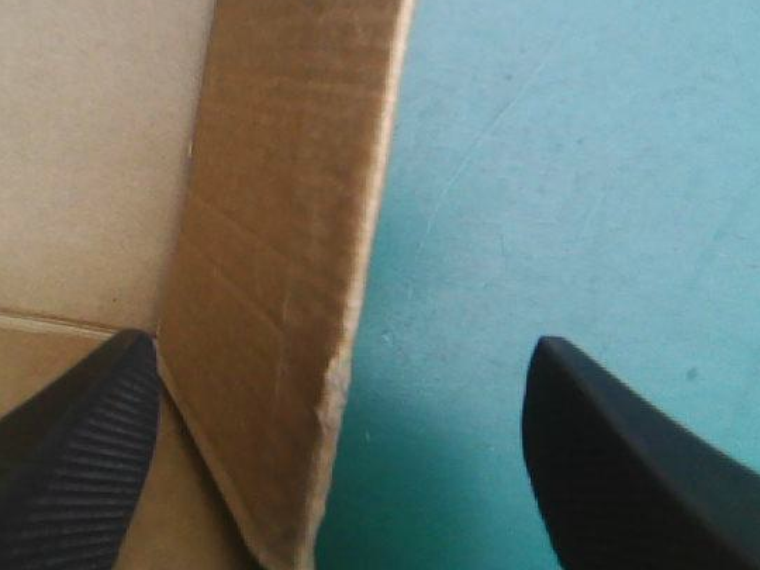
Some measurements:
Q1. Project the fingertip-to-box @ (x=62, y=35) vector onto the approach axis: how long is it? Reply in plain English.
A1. It's 105 millimeters.

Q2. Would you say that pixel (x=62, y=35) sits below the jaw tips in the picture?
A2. No.

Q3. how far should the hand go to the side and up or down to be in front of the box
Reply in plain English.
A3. Jog 81 millimeters left and 46 millimeters up.

